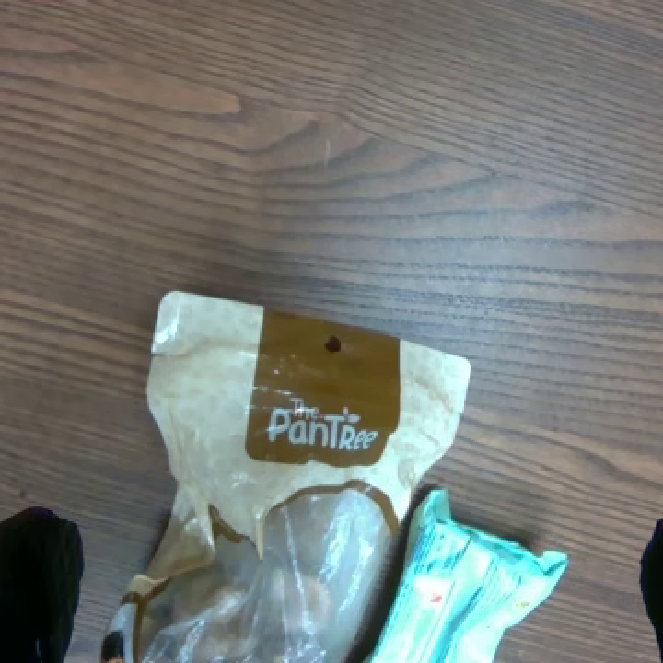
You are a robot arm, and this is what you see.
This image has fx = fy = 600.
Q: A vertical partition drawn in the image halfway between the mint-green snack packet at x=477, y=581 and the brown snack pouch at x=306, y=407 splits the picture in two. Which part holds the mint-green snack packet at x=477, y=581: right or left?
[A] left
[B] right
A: B
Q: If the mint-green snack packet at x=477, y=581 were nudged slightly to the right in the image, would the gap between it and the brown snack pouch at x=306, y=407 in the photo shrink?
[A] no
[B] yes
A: A
